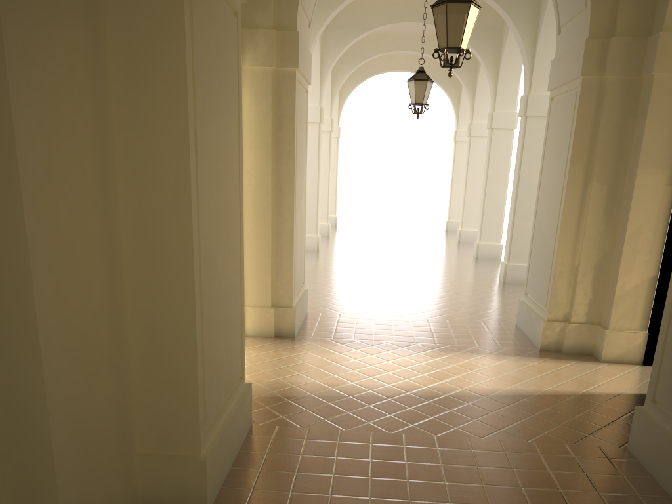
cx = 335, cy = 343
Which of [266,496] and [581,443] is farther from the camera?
[581,443]

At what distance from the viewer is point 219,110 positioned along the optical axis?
3992 millimetres

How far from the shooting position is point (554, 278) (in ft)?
26.0

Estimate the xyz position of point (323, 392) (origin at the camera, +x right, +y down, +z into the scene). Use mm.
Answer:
(-142, 535, 6355)

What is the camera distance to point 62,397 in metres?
2.99

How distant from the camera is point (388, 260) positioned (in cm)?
1569

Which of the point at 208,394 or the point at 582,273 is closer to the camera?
the point at 208,394

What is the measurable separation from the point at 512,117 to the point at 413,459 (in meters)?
13.5

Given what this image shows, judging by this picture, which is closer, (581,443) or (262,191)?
(581,443)

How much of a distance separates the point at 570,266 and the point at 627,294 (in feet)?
2.66

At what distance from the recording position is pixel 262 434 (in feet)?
17.4

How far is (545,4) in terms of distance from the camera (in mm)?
11192

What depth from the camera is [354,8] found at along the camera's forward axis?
49.8 feet

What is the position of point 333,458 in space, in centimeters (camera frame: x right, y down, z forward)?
(-3, 98, 492)

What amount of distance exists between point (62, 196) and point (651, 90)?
6848 millimetres

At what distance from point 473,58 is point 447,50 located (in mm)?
14950

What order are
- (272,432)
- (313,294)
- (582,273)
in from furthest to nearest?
(313,294)
(582,273)
(272,432)

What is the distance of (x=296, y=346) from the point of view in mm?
7920

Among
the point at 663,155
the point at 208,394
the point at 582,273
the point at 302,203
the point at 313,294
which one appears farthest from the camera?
the point at 313,294

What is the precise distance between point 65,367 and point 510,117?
15386 mm

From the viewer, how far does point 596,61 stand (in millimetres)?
7081

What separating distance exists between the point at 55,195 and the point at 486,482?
366 centimetres

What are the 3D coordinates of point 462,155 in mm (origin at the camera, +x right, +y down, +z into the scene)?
(5107, -7593, 23232)
